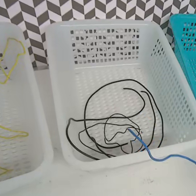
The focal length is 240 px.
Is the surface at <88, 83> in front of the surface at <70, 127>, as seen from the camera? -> no
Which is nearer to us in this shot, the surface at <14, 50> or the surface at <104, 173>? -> I'd say the surface at <104, 173>.
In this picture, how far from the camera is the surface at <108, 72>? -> I'd estimate 26.3 in.
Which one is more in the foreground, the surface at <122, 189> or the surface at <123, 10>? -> The surface at <122, 189>, by the look of it.
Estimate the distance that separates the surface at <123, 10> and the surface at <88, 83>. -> Best guess: 7.6 in.
